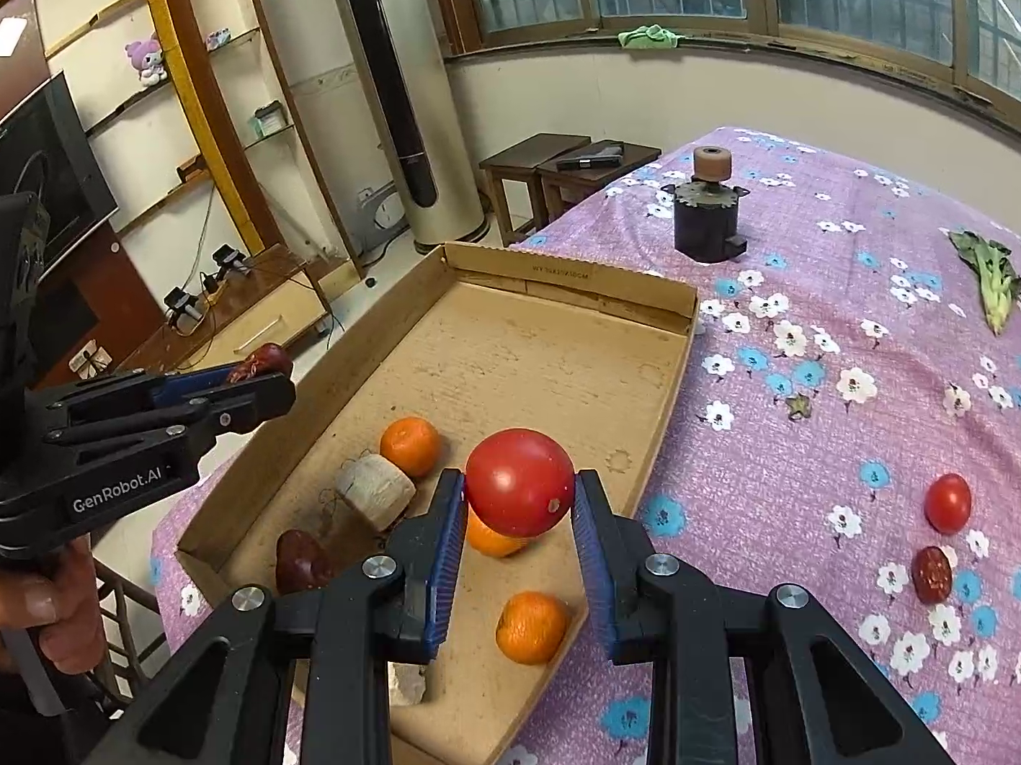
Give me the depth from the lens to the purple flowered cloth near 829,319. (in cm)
26.2 centimetres

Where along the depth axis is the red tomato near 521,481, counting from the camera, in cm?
10.8 centimetres

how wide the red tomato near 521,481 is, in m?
0.030 metres

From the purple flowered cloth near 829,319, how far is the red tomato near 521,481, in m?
0.281 metres

